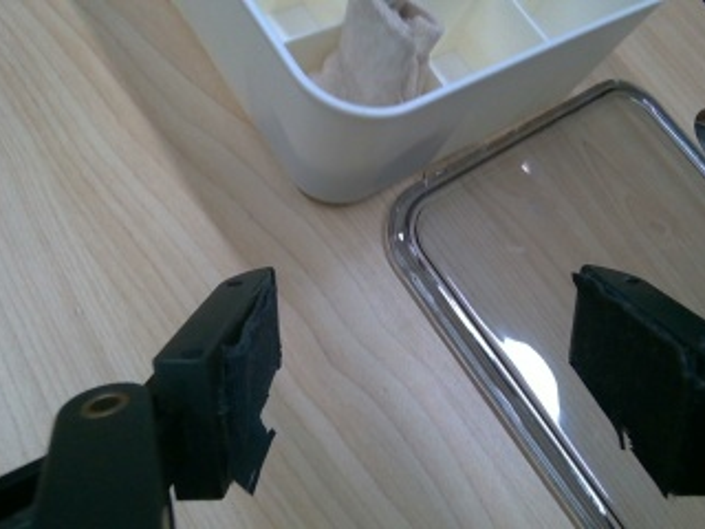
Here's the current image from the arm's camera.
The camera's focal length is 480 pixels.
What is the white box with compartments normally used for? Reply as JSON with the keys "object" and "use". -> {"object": "white box with compartments", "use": "storing and organizing small items"}
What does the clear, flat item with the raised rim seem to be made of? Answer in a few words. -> Clear plastic
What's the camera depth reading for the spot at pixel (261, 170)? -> That's 21.8 cm.
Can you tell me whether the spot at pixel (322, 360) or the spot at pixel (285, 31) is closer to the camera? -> The spot at pixel (322, 360), by the look of it.
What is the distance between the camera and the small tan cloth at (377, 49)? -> It's roughly 17.5 cm from the lens.
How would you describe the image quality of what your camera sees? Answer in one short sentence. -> The image is a little soft and grainy, with a bright reflection on the clear surface at the right.
